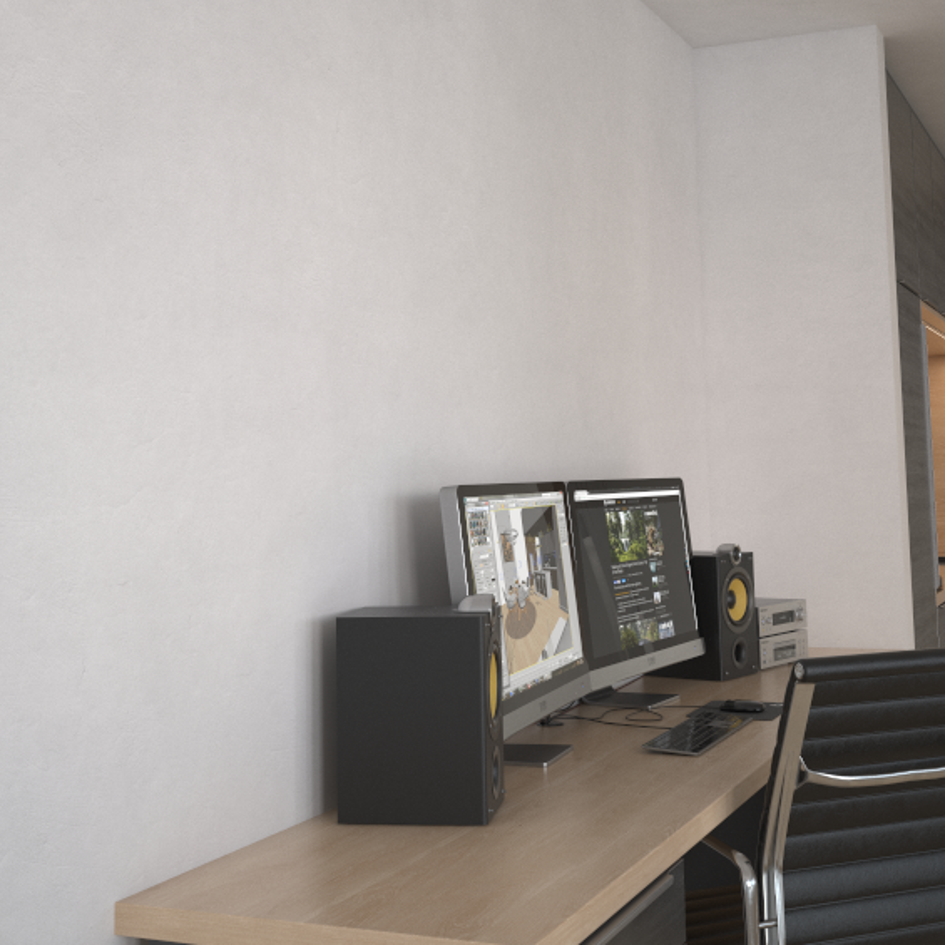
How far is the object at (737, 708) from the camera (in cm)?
342.3
